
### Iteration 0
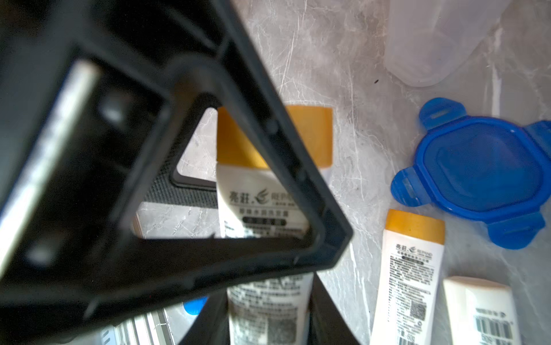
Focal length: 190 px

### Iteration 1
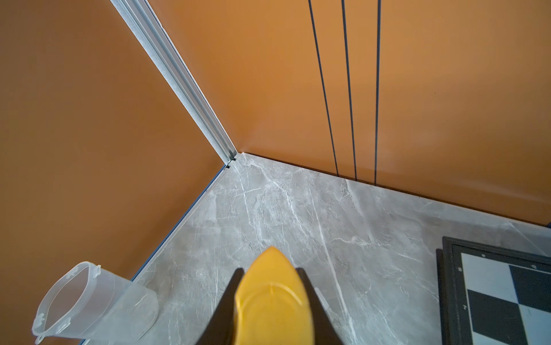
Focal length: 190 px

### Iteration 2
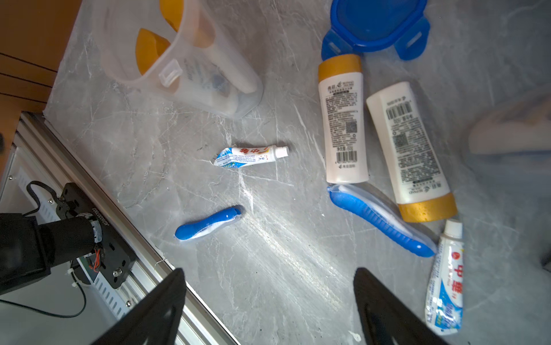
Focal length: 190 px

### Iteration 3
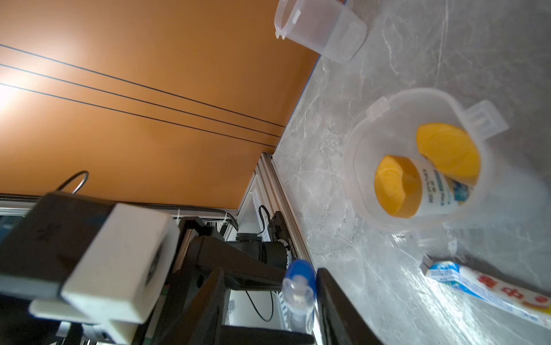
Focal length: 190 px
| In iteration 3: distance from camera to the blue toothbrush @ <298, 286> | 3 in |
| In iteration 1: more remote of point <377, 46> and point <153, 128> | Point <153, 128> |
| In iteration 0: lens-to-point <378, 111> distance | 8 in |
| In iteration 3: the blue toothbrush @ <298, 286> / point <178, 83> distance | 19 in |
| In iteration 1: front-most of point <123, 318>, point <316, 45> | Point <316, 45> |
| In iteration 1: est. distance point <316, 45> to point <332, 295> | 12 in |
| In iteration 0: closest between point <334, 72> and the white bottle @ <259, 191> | The white bottle @ <259, 191> |
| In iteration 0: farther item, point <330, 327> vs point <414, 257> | Point <414, 257> |
